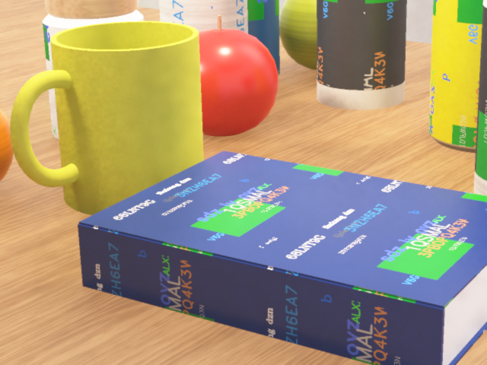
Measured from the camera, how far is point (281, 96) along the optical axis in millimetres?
834

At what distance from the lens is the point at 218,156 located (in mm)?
587

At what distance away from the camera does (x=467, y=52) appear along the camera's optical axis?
664 millimetres

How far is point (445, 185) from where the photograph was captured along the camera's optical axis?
629mm

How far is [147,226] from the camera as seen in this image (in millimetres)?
489

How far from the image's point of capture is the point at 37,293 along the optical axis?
19.76 inches

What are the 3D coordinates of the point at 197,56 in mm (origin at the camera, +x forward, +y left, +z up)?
(596, 26, 71)

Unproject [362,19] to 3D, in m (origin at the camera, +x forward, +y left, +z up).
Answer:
(0.768, -0.086, 0.118)

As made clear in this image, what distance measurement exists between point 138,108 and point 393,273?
0.20 meters

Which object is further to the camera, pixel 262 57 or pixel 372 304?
pixel 262 57

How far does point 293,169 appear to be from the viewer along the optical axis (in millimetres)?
563

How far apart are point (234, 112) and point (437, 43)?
0.457 ft

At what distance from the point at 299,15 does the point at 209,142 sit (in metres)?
0.20

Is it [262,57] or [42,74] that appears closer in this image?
[42,74]

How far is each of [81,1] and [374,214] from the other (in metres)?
0.28

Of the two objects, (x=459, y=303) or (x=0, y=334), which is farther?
(x=0, y=334)

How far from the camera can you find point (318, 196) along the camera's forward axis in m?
0.52
